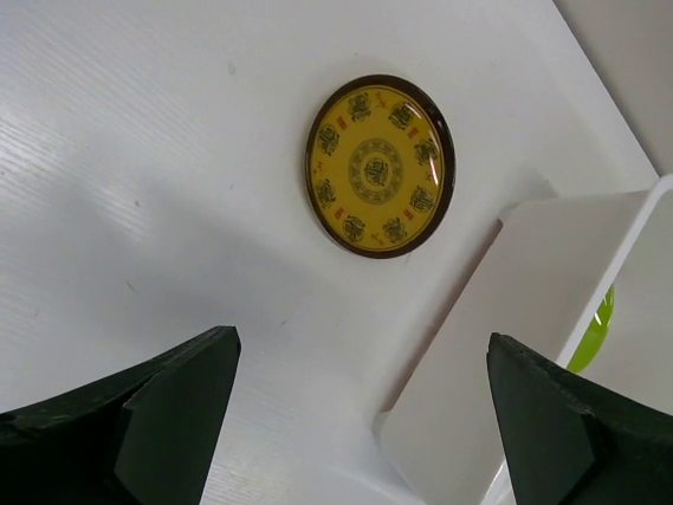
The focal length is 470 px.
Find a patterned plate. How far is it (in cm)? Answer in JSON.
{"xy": [380, 156], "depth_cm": 39.8}
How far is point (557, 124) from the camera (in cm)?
51.8
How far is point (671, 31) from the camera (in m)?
0.448
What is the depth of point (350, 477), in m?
0.450
